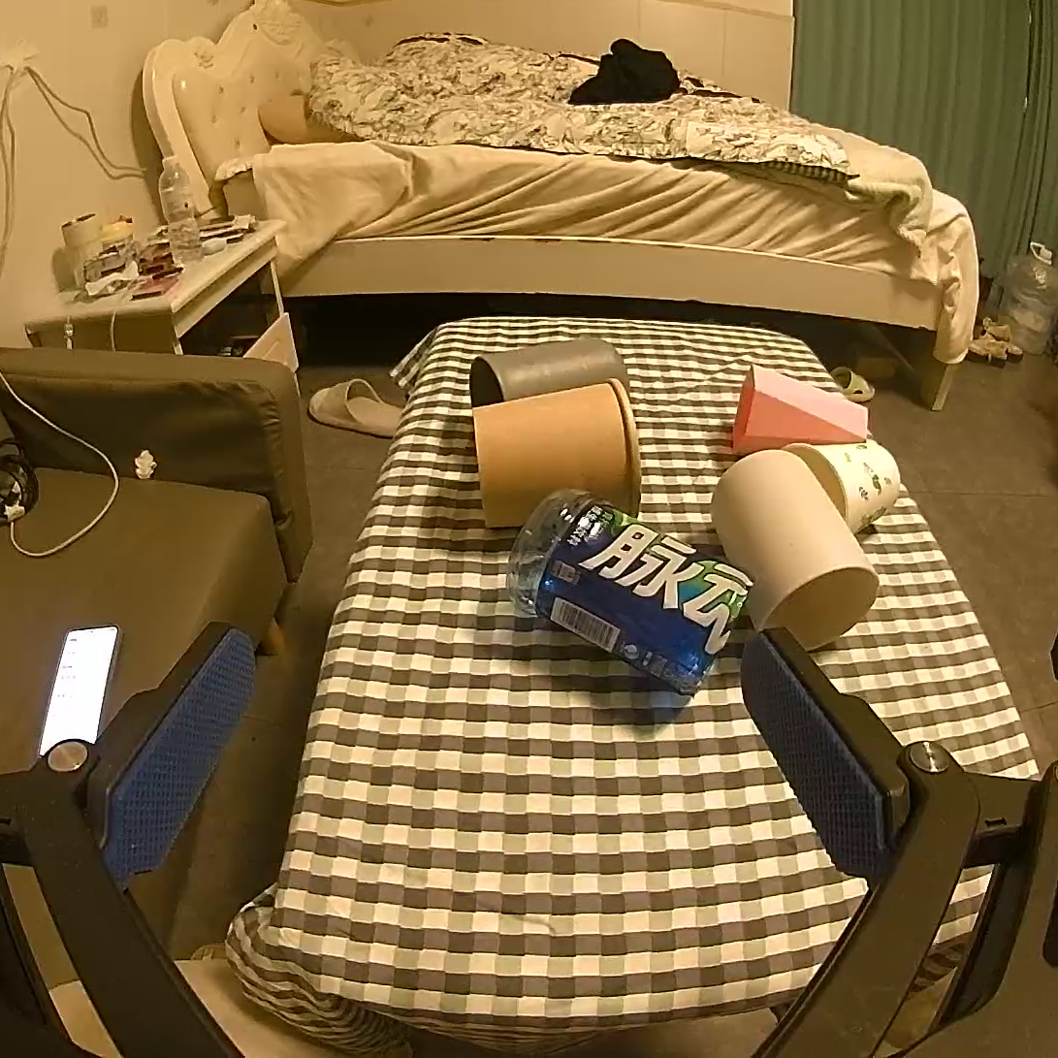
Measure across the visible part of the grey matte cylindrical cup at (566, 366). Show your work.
True span ≈ 11.1 cm
Edges: (469, 379), (622, 360)
Apparent span = sqrt((622 - 469)^2 + (379 - 360)^2) = 154 px
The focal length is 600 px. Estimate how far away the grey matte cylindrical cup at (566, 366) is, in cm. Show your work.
Depth = focal length * true span / apparent span = 600 * 11.1 / 154 = 43.2 cm
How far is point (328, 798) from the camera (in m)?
0.23
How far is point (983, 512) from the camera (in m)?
1.07
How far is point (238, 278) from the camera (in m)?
1.08
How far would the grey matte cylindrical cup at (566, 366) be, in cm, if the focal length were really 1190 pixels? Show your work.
Depth = focal length * true span / apparent span = 1190 * 11.1 / 154 = 85.8 cm
